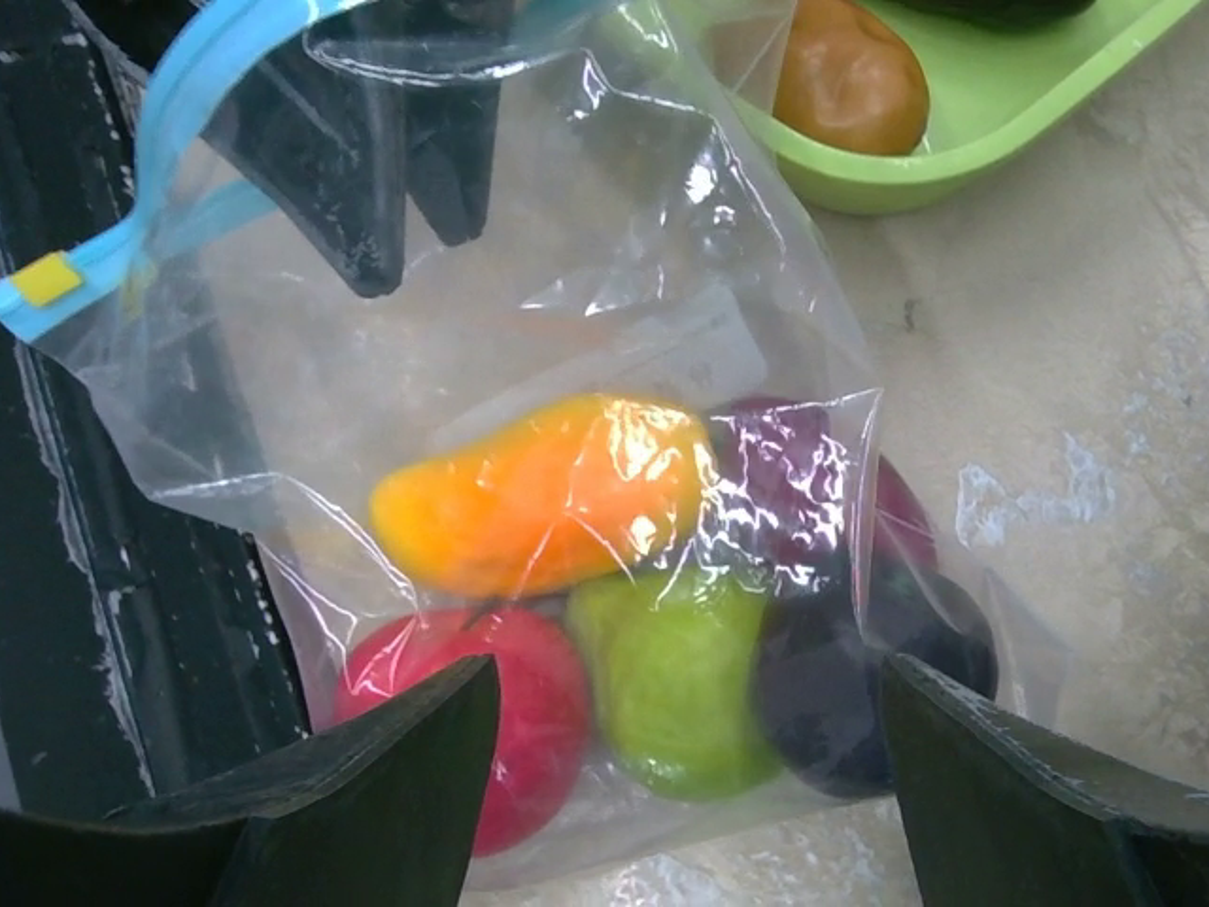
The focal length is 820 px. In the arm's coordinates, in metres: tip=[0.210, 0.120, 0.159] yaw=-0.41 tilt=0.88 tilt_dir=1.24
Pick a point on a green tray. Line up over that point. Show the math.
Green tray: at (1011, 80)
Spot straight below the gripper: (729, 625)
Gap right in the picture ≈ 0.113 m
Gap up in the picture ≈ 0.206 m
Picture right, in the arm's axes = (cos(yaw), sin(yaw)) = (cos(-0.41), sin(-0.41)) = (0.917, -0.399)
Picture up, in the arm's axes = (-sin(yaw), cos(yaw)) = (0.399, 0.917)
Move = gap right * picture right + gap up * picture up = 0.113 * (0.917, -0.399) + 0.206 * (0.399, 0.917) = (0.186, 0.144) m
Target = tip + move = (0.210, 0.120) + (0.186, 0.144) = (0.396, 0.264) m
Distance to move = sqrt(0.186^2 + 0.144^2) = 0.235 m
Lined up before moving (within 0.02 m)? 0.235 >= 0.02, so no
